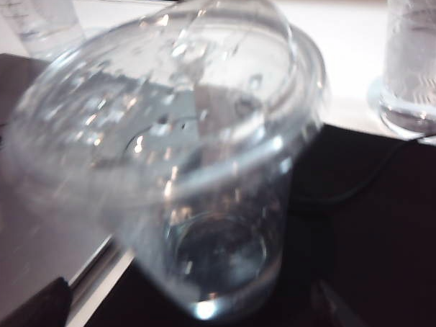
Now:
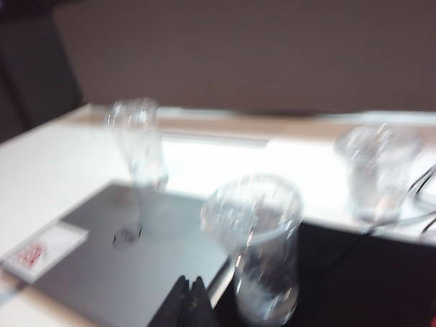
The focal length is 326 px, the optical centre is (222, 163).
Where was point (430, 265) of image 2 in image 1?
out of view
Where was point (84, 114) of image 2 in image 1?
out of view
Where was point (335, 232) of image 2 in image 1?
[350, 145]
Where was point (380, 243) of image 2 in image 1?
[433, 168]
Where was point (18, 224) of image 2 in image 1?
out of view
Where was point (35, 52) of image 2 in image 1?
out of view
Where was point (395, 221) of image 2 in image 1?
out of view
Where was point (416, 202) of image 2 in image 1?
out of view
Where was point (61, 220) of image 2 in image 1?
out of view
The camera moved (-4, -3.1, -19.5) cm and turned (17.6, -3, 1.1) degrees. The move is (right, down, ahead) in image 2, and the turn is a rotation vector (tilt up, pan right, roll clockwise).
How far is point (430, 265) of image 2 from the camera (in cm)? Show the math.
In image 1: out of view, so can't triangulate
Estimated depth ≈ 34.4 cm
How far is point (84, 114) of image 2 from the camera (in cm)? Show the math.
In image 1: out of view, so can't triangulate
Estimated depth ≈ 119.8 cm
